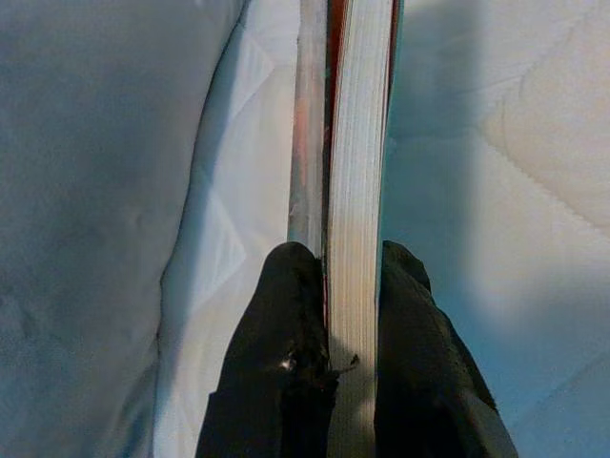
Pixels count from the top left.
Judge whether the spot at 492,108 lies more than 30 cm away from the camera.
[a] No
[b] Yes
a
What distance is the spot at 343,30 from the camera at?
[a] 2 cm
[b] 15 cm
[c] 4 cm
[d] 8 cm
d
What distance is the book seen at 348,143 from the camera at?
[a] 2 cm
[b] 7 cm
[c] 4 cm
b
Report the depth value at the spot at 392,72.
[a] 8 cm
[b] 12 cm
a
Straight-line distance, the spot at 543,336 to the spot at 336,225?
[a] 19 cm
[b] 11 cm
b
Estimate the distance between the camera and the spot at 579,286.
[a] 14 cm
[b] 27 cm
a
How far is the spot at 543,336 from me, looking through this camera?
[a] 22 cm
[b] 58 cm
[c] 36 cm
[d] 14 cm
d
Tell me the distance from the viewpoint to the spot at 336,225.
[a] 12 cm
[b] 7 cm
b
